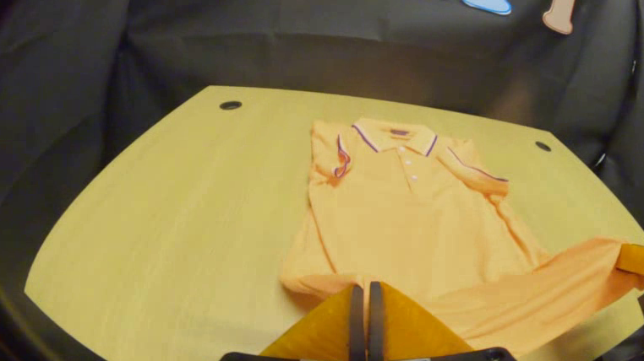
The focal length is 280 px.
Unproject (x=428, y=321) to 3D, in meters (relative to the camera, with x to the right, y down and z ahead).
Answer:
(0.045, 0.073, 0.099)

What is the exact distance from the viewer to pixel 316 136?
22.09 inches

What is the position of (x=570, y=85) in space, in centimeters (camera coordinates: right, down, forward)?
(83.9, -37.0, 57.7)

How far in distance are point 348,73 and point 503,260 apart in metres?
0.67

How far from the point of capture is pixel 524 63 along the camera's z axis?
58.7cm

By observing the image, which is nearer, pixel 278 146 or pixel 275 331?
pixel 275 331

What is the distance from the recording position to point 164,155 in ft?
1.59

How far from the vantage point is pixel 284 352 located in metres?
0.08

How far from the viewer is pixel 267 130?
585 mm

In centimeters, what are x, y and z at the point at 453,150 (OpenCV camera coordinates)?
(27.1, -7.0, 50.9)

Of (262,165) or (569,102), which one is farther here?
(569,102)

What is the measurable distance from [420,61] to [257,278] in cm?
73.0

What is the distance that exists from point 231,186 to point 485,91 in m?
0.77

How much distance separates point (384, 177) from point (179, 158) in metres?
0.39

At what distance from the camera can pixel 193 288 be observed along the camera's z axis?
26.9cm

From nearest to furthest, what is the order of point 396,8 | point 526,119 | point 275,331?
1. point 275,331
2. point 396,8
3. point 526,119

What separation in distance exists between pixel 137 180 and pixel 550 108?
1186mm

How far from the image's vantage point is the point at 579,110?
24.25 inches

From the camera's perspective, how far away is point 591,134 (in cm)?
64.3

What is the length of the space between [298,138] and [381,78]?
362 mm

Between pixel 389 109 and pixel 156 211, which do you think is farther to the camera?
pixel 389 109

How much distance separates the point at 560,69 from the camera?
55.5cm

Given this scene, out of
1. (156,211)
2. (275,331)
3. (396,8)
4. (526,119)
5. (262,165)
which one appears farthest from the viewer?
(526,119)
